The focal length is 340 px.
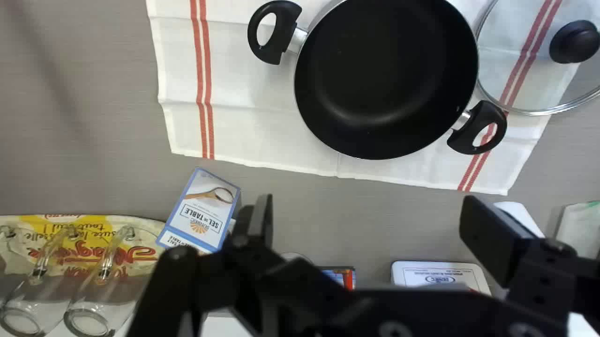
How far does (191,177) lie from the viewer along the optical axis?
69.6 centimetres

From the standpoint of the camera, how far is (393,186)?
0.69 metres

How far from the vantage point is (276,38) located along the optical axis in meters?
0.45

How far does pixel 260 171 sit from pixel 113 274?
0.48m

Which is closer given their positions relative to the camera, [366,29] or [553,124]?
[366,29]

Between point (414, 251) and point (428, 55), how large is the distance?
45.4cm

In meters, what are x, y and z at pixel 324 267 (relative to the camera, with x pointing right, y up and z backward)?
(0.058, -0.242, -0.849)

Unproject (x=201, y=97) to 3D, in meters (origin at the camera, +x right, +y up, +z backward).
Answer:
(-0.179, 0.130, -0.621)

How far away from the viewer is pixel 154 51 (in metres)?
0.58

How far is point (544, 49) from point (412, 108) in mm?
207

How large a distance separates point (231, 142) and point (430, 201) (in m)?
0.42

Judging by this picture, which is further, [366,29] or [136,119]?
[136,119]

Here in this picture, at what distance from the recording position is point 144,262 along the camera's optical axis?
0.87 meters

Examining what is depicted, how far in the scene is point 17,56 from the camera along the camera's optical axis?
0.60m

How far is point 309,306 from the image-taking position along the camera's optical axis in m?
0.08

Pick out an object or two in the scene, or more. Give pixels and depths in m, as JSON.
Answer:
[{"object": "lid", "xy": [573, 42], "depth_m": 0.478}, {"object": "white towel", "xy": [248, 121], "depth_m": 0.638}]

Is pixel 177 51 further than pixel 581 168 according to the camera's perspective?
No

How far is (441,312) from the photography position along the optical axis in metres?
0.09
